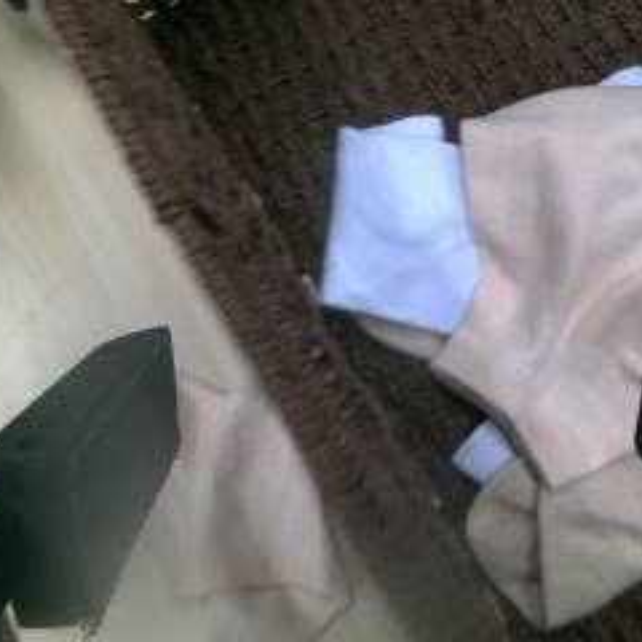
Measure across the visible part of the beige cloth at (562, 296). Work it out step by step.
Real size ≈ 14.7 cm
Endpoints: (539, 473), (590, 88)
Size in pixels = √((590 − 539)² + (473 − 88)²) = 388 px
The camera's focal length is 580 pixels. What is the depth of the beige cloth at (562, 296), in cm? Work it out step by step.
Distance = focal length × real size ÷ size in pixels = 580 × 14.7 ÷ 388 = 22.0 cm
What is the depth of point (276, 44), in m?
0.275
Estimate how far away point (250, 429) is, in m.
0.255
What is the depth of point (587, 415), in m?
0.211
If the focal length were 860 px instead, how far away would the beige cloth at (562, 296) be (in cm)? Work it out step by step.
Distance = focal length × real size ÷ size in pixels = 860 × 14.7 ÷ 388 = 32.6 cm
